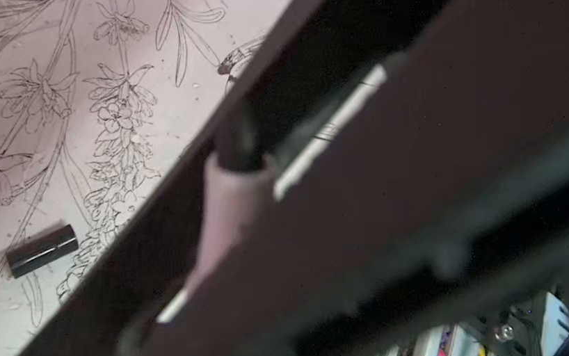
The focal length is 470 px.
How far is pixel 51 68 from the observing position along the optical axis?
0.905ft

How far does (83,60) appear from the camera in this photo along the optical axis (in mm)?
288

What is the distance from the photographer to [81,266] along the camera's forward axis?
0.252 m

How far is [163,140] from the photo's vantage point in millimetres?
297

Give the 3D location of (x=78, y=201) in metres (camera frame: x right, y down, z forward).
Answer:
(-0.119, 0.012, 0.261)

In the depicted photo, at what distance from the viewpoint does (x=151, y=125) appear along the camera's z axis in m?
0.297

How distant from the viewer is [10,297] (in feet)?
0.758

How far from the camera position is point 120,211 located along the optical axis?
270mm

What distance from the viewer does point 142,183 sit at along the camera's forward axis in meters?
0.282

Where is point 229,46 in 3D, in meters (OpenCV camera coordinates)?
(-0.044, -0.095, 0.347)

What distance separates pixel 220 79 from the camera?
1.093 ft

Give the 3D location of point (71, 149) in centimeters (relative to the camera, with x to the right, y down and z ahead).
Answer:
(-12.9, -1.6, 26.8)
